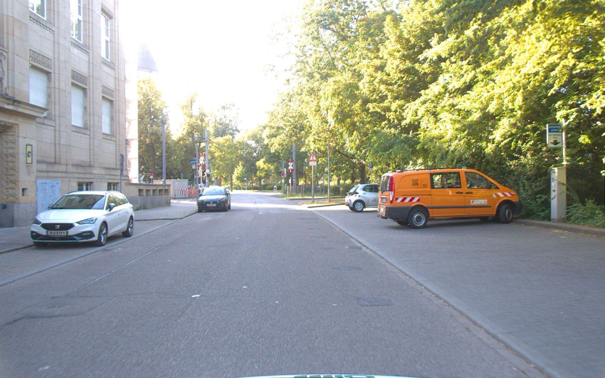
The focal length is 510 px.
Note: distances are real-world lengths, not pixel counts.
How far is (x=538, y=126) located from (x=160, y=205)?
24.8 metres

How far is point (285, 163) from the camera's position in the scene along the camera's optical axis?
232 feet

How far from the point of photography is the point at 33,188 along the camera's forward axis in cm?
1837

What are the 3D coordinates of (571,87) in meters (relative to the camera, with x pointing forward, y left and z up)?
(17.93, -9.31, 3.30)

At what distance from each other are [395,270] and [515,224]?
9006 millimetres

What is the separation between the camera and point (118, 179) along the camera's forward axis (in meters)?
27.1

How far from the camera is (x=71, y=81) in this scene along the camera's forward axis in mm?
21953

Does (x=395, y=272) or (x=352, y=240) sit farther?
(x=352, y=240)

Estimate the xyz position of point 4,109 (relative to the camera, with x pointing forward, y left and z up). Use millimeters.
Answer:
(16316, 9706, 2335)

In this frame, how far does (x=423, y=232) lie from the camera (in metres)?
15.8

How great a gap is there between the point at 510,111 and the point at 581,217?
5198mm

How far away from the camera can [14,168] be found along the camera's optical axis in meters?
17.4

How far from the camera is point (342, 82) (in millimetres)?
32374

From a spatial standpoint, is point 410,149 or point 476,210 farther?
point 410,149

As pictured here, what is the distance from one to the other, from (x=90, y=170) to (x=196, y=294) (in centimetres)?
1854

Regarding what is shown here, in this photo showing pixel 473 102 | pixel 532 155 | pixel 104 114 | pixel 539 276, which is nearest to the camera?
pixel 539 276

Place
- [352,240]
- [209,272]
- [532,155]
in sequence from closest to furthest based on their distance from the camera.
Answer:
[209,272] < [352,240] < [532,155]

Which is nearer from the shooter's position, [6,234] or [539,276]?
[539,276]

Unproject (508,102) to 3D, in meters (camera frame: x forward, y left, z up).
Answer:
(16.41, -6.48, 2.55)

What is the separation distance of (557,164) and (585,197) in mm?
2744

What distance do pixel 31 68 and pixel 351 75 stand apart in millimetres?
19167

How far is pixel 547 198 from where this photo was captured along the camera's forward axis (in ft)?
58.5

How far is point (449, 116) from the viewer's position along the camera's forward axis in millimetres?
20468
